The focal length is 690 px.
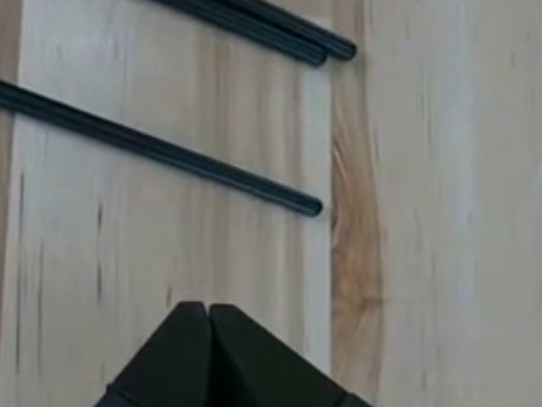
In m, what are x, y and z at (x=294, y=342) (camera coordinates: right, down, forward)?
(0.005, 0.037, 0.185)

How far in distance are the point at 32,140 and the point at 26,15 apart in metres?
0.034

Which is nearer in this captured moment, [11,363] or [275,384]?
[275,384]

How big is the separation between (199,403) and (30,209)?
0.112 m

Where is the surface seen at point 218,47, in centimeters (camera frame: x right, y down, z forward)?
(-1.5, -4.3, 19.2)

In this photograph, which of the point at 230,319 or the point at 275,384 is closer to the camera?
the point at 275,384

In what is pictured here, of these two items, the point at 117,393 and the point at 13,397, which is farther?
the point at 13,397

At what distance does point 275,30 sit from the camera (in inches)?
7.72

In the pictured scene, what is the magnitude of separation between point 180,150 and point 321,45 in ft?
0.171

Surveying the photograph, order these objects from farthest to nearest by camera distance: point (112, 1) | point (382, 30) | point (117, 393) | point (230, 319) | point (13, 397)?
point (382, 30) > point (112, 1) > point (13, 397) > point (230, 319) > point (117, 393)

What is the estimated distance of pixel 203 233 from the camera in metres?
0.182

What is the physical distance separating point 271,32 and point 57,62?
0.060 m

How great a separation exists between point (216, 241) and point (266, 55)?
0.055 m

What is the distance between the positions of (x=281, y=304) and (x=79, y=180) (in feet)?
0.207

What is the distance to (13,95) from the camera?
16.8 centimetres

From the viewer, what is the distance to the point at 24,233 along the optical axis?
16.6cm

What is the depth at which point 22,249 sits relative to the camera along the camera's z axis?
6.49 inches

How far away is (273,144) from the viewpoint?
193 mm

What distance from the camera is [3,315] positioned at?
0.161 meters

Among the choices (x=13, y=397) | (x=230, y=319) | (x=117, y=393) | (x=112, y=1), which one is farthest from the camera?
(x=112, y=1)

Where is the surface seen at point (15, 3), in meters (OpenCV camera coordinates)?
(-0.068, -0.054, 0.175)

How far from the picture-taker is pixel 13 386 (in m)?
0.159

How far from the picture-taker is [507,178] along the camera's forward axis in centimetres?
21.5
